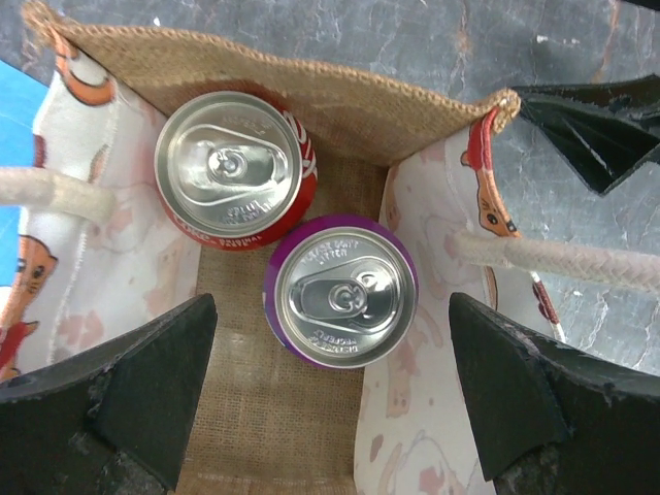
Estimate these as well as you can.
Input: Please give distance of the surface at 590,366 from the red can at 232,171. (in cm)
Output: I get 12.4 cm.
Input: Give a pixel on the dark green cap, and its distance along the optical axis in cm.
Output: The camera can't see the dark green cap from here.
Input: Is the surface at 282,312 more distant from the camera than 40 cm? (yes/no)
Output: No
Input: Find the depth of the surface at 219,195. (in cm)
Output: Maybe 14.9 cm.
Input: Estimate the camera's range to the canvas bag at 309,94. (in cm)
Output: Somewhere near 13.2 cm.
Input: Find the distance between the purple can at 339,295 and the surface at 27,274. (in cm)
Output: ~9.9 cm
